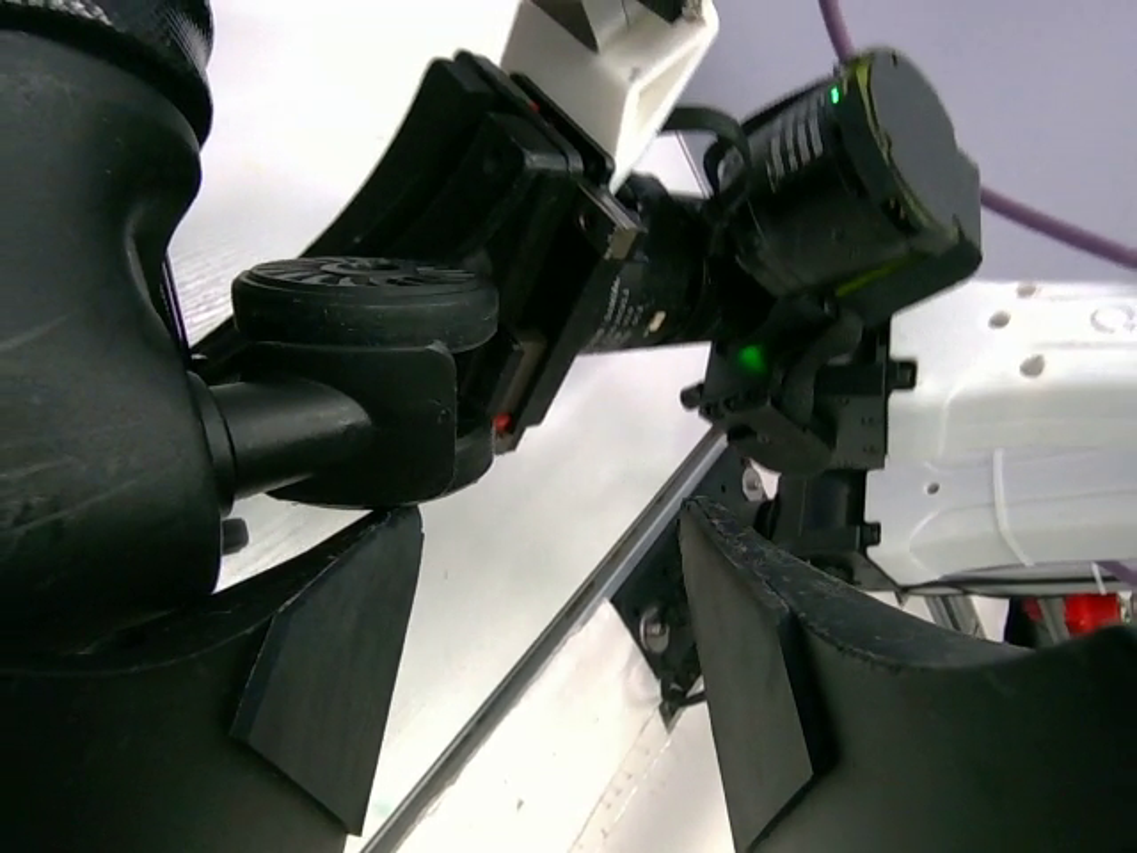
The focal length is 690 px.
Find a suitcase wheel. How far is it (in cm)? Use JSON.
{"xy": [365, 302], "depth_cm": 12.1}
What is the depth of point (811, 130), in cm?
19.6
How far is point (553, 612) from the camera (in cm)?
40.3
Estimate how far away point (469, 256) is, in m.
0.176
